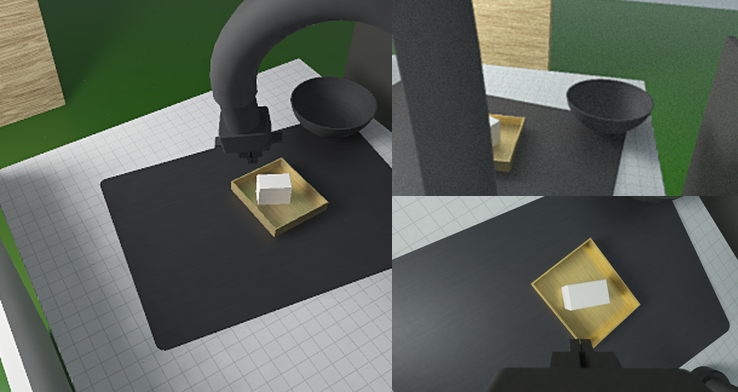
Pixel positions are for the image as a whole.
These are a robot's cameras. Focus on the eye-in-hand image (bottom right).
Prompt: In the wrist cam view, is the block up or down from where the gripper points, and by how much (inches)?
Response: 0.9 up

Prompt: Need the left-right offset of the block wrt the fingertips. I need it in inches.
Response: 0.7 to the right

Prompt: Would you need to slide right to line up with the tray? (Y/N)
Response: Y.

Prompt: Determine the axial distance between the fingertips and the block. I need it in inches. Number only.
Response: 4.2

